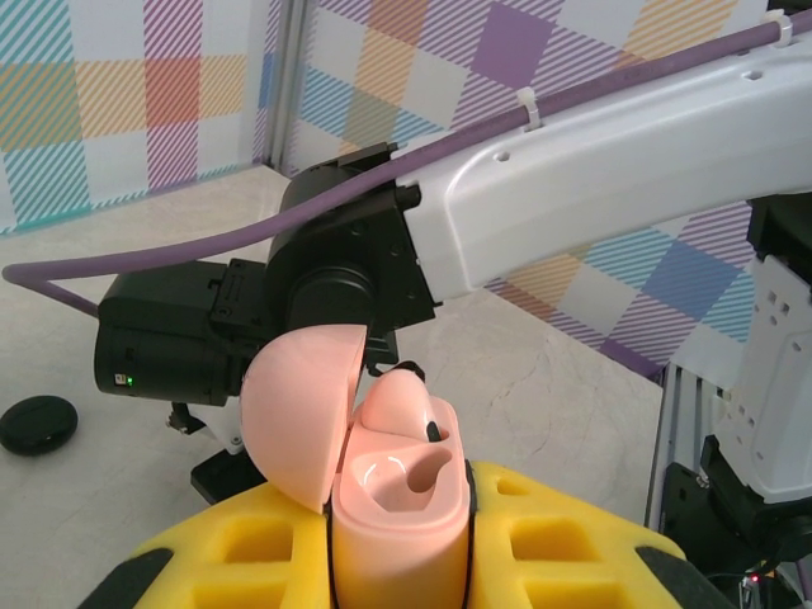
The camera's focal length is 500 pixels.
Question: Assuming x increases rightward, does the round black puck have a smaller x-coordinate than the image's centre pixel?
[A] no [B] yes
Answer: [B]

Question: After exchanging the positions of the lid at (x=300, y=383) and the round black puck, would the camera see the round black puck as the more distant of the two?
[A] no [B] yes
Answer: [A]

Question: Which side of the frame should the arm head for if it wants to touch the round black puck: left or right?
[A] right [B] left
Answer: [B]

